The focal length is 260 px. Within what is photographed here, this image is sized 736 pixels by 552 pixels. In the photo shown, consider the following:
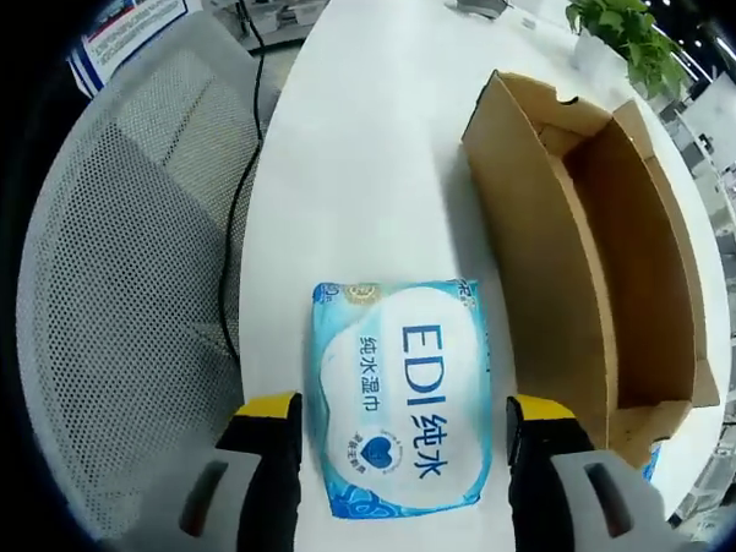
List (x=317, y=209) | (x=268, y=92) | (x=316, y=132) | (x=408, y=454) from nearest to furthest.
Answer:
(x=408, y=454) < (x=317, y=209) < (x=316, y=132) < (x=268, y=92)

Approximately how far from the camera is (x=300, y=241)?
18.6 cm

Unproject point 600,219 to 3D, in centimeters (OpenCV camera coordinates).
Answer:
(23.6, -6.1, 18.1)

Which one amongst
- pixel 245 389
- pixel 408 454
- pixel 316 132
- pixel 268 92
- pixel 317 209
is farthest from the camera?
pixel 268 92

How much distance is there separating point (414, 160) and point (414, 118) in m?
0.06

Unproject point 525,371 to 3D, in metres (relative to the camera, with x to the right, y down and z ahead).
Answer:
(0.108, 0.067, 0.146)

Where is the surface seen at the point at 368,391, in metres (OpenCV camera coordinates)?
(-0.001, 0.049, 0.102)

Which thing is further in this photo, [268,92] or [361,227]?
[268,92]

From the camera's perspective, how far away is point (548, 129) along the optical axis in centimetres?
17.0

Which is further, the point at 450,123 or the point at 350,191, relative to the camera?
the point at 450,123

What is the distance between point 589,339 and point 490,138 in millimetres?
156

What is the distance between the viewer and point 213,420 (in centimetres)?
14.8

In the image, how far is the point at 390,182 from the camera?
0.651 ft

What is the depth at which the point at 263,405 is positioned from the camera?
8.4cm

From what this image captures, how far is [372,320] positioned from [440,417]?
5.3 centimetres

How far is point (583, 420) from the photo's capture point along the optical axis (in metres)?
0.08

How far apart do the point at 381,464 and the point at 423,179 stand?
19.9cm

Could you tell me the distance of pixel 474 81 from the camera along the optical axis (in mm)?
247

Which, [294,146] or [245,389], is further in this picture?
[294,146]

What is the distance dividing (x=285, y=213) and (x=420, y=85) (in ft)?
0.72

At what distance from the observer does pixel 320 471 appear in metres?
0.14

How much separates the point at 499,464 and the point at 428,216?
204mm

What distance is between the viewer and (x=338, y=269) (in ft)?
0.59
